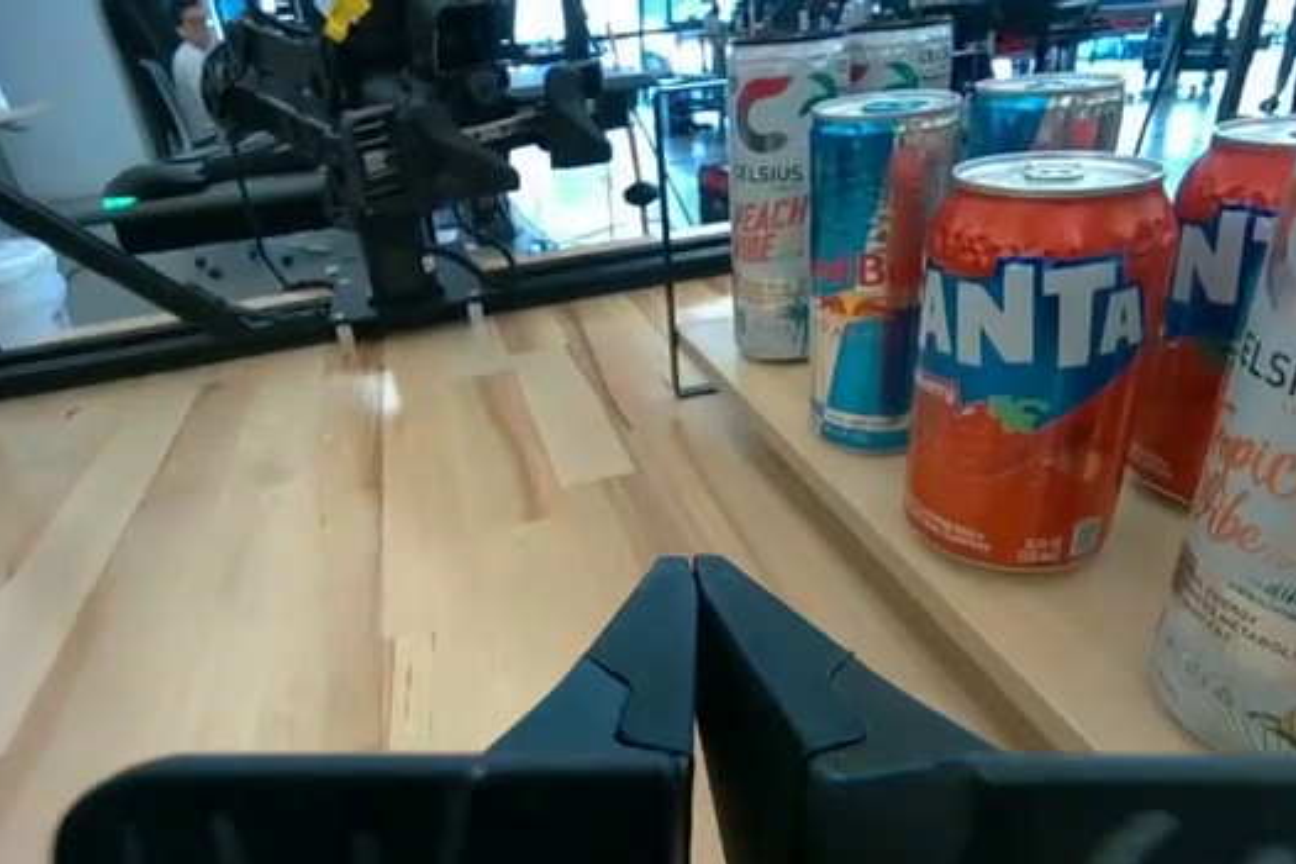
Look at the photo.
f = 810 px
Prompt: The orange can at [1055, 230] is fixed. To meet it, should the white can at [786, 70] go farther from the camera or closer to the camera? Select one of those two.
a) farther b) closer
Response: b

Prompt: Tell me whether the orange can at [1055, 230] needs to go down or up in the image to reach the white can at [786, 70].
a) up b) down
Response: a

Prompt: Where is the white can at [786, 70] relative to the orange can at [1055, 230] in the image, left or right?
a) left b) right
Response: a

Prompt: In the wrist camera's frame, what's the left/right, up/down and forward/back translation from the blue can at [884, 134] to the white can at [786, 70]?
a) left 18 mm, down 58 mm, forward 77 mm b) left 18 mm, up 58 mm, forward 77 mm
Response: b

